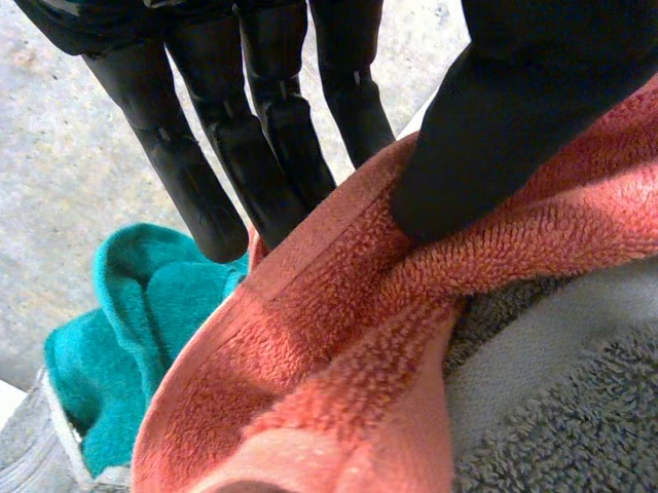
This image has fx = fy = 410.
which is deeper the surface at (x=118, y=448) or the surface at (x=393, y=48) surface at (x=393, y=48)
I'd like to know the distance between the surface at (x=142, y=359) and the surface at (x=393, y=48). [metres] Just the number. 0.573
Give me the range from the camera to the surface at (x=27, y=343). [metres] Just the number. 0.492
Report the depth value at the surface at (x=323, y=147). [metres] Just the number. 0.590
the camera and the surface at (x=119, y=411) more than 0.1 meters apart? yes
For my depth test, please say which of the surface at (x=142, y=359) and the surface at (x=323, y=114) is the farther object. surface at (x=323, y=114)
What's the as-the-crow-flies distance from the surface at (x=119, y=411) to the surface at (x=323, y=114) in metres? Just the number. 0.475
